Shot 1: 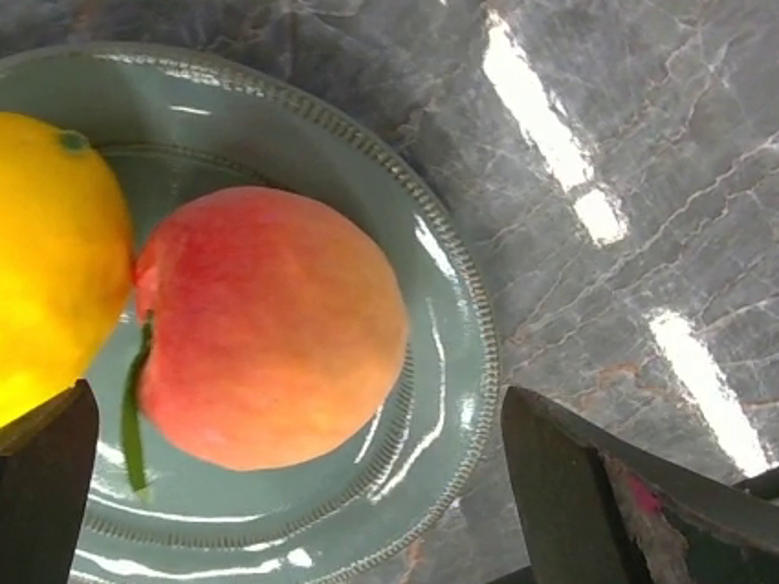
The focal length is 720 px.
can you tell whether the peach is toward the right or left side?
left
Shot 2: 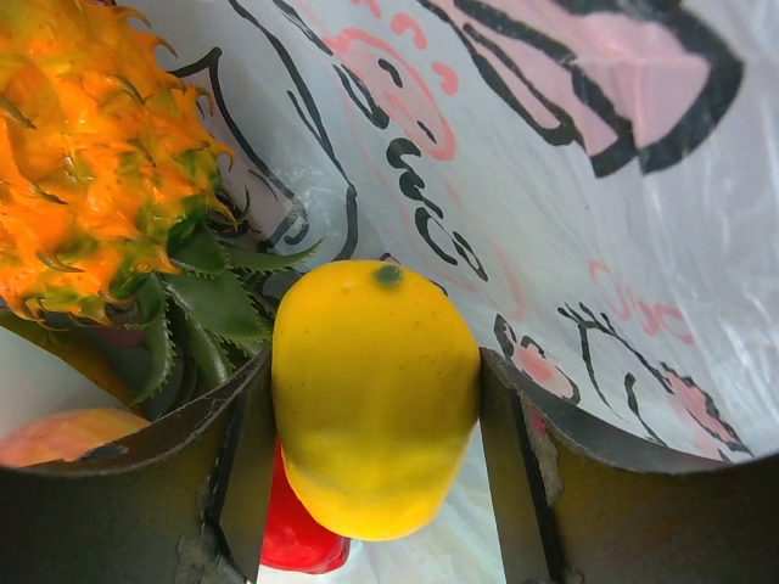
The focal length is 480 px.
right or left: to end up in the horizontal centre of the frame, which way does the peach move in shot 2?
right
